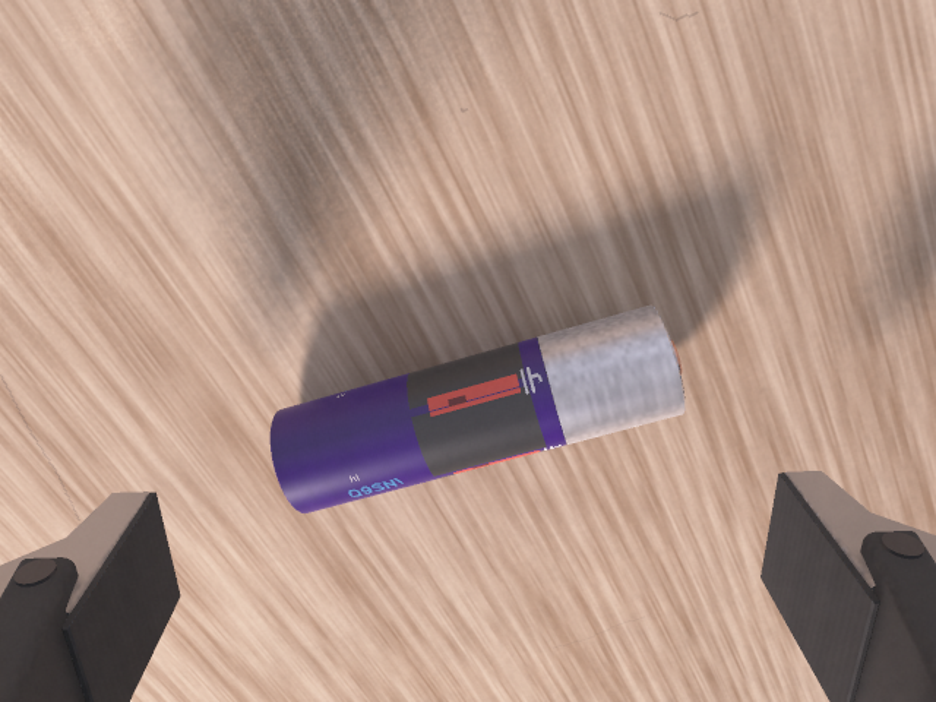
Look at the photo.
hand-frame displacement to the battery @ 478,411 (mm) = 2 right, 18 up, 7 forward
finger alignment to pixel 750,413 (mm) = 52 right, 8 up
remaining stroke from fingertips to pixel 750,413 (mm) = 24
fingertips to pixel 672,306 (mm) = 51
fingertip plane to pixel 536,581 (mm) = 25
